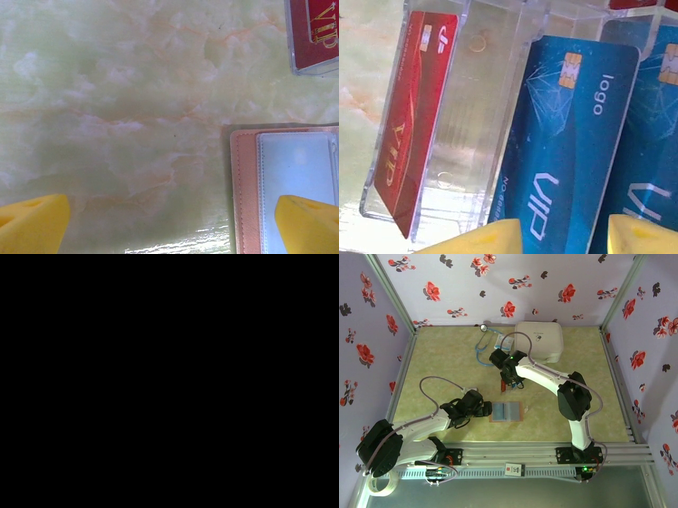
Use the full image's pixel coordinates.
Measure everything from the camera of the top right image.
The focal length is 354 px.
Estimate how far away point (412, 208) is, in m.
0.132
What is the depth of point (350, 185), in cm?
17.1
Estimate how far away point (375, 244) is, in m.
0.177
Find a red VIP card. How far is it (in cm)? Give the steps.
Pixel: (416, 112)
Opposite edges: (389, 212), (435, 11)
Span in pixels = √((435 − 389)² + (212 − 11)²) = 206 px
Actual span ≈ 8.6 cm
Distance from the camera = focal length × actual span / span in pixels = 354 × 8.6 / 206 = 14.8 cm
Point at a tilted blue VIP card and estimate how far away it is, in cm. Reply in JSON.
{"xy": [569, 140], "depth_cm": 10.7}
